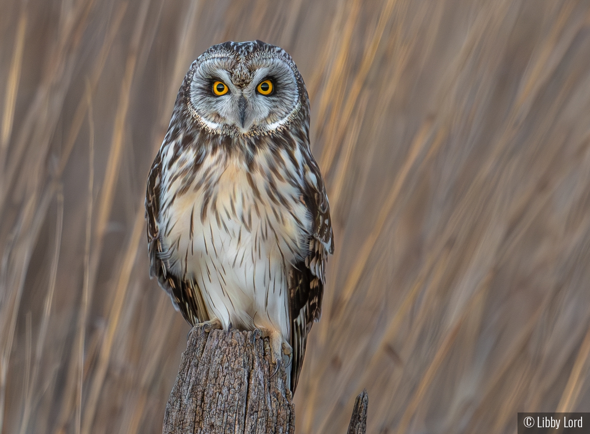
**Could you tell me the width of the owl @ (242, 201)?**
~17.4 cm

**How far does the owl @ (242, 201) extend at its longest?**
~34.5 cm

